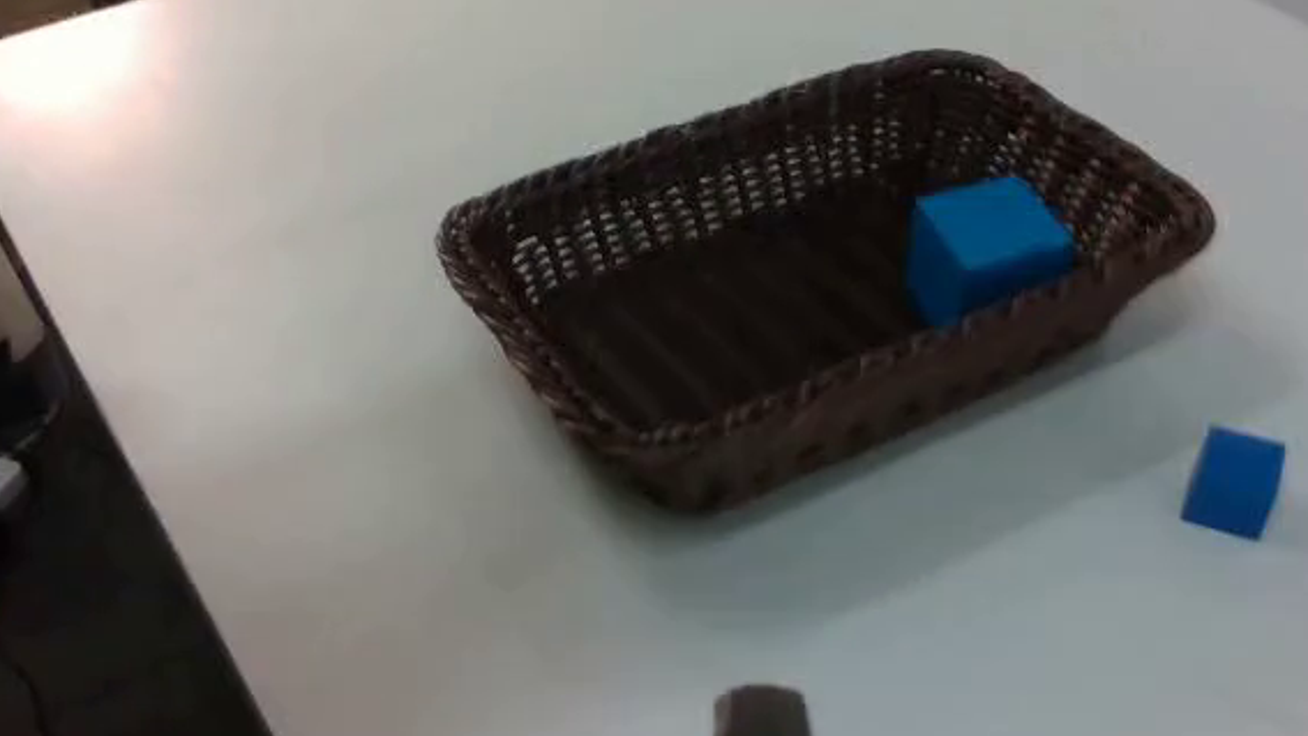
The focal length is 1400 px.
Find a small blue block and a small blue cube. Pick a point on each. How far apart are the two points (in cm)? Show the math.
Small blue block: pixel (1237, 471), depth ≈ 53.5 cm
Small blue cube: pixel (986, 241), depth ≈ 57.9 cm
Offset in the image plane ≈ 12.5 cm
Depth offset = 57.9 - 53.5 = 4.4 cm
Straight-line distance = √(offset in the image plane² + depth offset²) = √(12.5² + 4.4²) = 13.3 cm
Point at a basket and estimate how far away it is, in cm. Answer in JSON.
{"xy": [693, 287], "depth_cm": 65.5}
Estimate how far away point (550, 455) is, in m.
0.585
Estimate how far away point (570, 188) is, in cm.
62.3
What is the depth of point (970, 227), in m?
0.585
